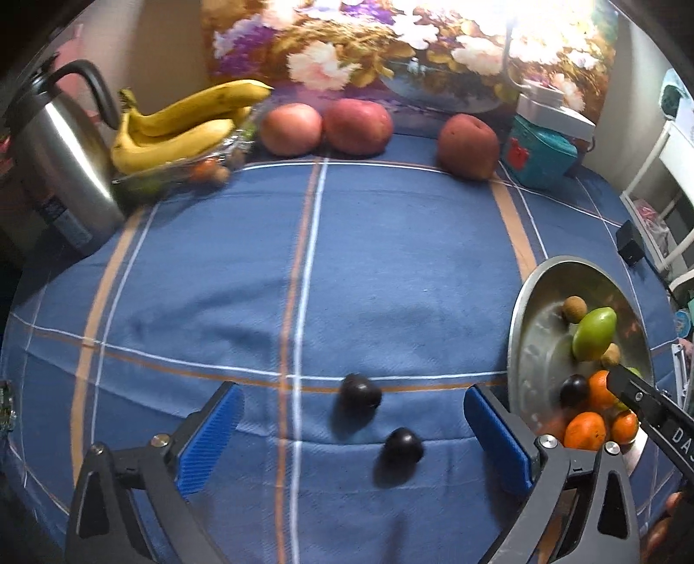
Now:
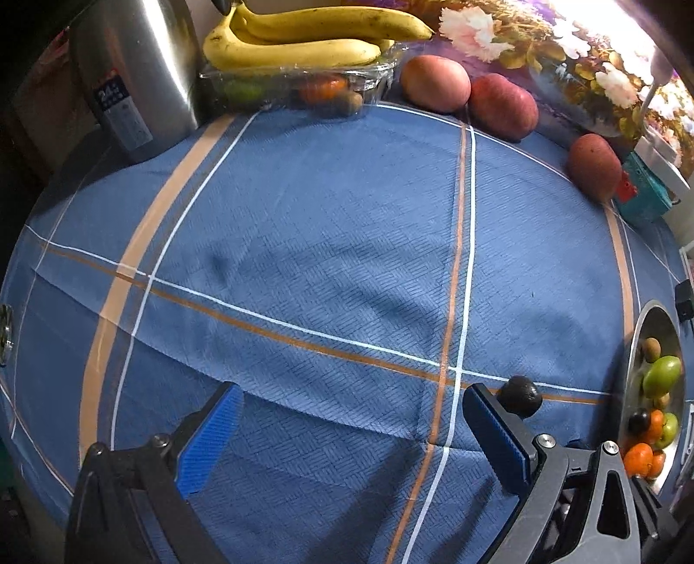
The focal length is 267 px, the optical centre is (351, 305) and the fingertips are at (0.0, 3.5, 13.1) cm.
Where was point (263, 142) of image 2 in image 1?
[163, 227]
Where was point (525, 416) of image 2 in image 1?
[371, 410]
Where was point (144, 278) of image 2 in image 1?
[99, 345]
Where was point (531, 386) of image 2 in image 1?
[360, 381]
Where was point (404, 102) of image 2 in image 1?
[267, 157]
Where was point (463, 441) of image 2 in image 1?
[313, 436]
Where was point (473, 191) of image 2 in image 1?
[315, 221]
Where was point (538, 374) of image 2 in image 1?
[385, 369]
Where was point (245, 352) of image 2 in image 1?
[157, 384]
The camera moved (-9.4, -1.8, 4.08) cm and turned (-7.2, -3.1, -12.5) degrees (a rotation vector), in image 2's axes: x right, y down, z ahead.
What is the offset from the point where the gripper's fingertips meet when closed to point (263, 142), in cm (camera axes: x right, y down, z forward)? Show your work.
Same point in image 1: (163, 227)
Lens distortion: too large to triangulate
Depth by eye ≈ 18.2 cm
Right of the camera ≈ -7.3 cm
Down from the camera ≈ -13.5 cm
Offset = (right, down, depth) - fingertips = (-7.3, -13.5, 18.2) - (0.0, 3.5, 13.1) = (-7.3, -17.0, 5.1) cm
Between the fingers? no
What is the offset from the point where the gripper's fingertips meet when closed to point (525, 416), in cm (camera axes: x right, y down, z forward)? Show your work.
Same point in image 1: (371, 410)
Lens distortion: too large to triangulate
Depth by eye ≈ 11.8 cm
Right of the camera ≈ 9.9 cm
Down from the camera ≈ 6.3 cm
Offset = (right, down, depth) - fingertips = (9.9, 6.3, 11.8) - (0.0, 3.5, 13.1) = (9.9, 2.8, -1.3) cm
Between the fingers? no
